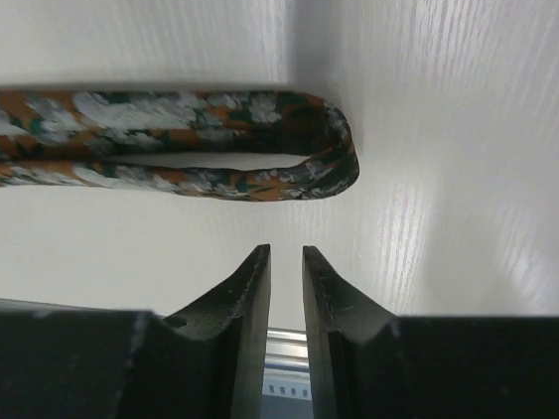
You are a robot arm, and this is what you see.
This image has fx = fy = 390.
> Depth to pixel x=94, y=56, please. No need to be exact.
roughly 7 in
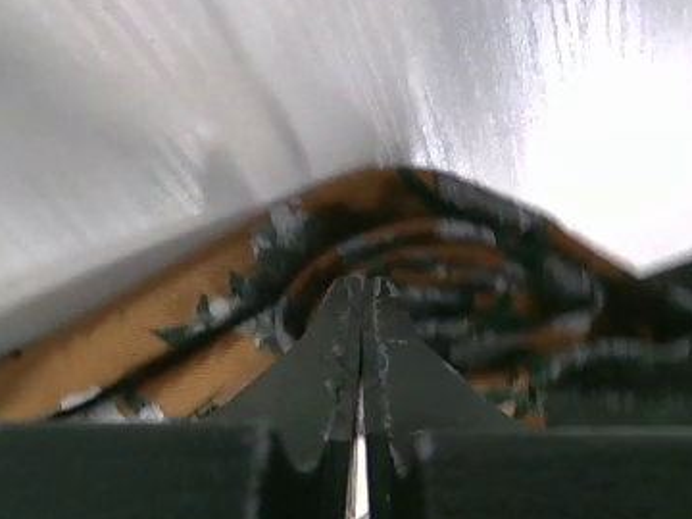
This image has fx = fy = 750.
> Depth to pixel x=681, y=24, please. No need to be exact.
roughly 8 in
